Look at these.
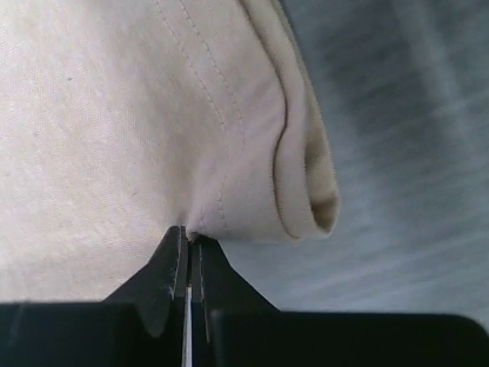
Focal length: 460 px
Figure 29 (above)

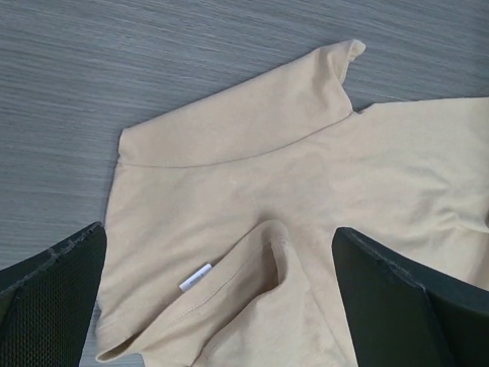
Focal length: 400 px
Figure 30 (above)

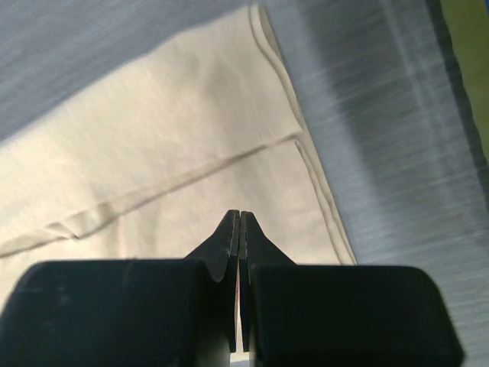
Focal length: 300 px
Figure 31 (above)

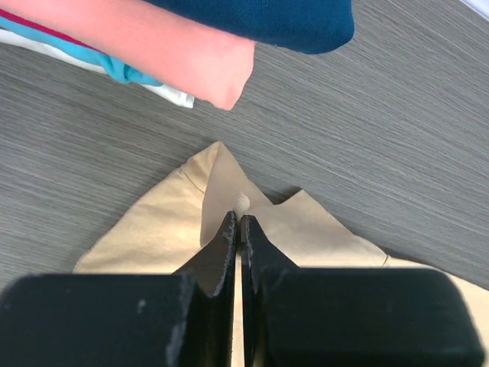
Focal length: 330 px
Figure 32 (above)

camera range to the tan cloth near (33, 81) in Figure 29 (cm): 14.7
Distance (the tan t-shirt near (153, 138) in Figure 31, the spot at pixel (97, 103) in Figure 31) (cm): 4.5
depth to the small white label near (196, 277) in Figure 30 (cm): 32.7
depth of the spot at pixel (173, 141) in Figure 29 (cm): 14.7
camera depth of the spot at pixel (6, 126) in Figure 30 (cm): 28.4
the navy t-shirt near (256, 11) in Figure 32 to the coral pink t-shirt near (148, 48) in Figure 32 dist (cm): 5.1
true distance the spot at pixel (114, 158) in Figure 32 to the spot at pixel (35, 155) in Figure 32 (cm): 5.4
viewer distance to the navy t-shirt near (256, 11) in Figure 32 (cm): 13.2
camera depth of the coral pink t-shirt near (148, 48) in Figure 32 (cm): 14.6
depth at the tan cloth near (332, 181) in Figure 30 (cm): 37.1
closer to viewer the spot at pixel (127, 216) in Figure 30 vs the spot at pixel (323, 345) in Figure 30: spot at pixel (127, 216) in Figure 30
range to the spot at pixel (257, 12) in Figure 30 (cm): 35.3
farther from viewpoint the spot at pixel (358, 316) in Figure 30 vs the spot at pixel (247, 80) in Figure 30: spot at pixel (247, 80) in Figure 30
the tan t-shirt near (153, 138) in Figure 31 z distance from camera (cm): 20.2
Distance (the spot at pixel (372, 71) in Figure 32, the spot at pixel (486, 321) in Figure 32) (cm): 31.5
